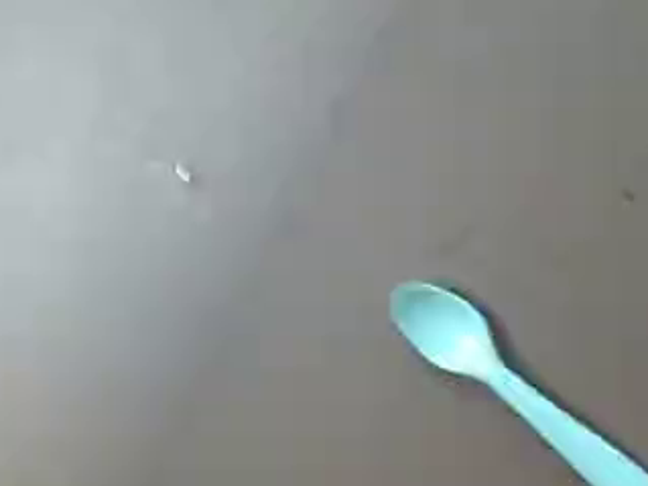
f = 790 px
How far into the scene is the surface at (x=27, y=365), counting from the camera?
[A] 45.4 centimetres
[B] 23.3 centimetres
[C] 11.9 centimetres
[A] 45.4 centimetres
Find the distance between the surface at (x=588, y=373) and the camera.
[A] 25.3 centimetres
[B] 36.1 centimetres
[B] 36.1 centimetres
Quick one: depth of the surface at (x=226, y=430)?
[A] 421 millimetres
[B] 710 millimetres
[A] 421 millimetres
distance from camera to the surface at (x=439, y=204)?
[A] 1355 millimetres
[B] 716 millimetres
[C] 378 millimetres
[C] 378 millimetres
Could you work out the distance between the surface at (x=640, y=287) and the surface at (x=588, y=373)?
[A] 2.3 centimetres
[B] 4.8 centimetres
[B] 4.8 centimetres
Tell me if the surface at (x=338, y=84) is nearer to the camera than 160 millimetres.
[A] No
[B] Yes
[A] No
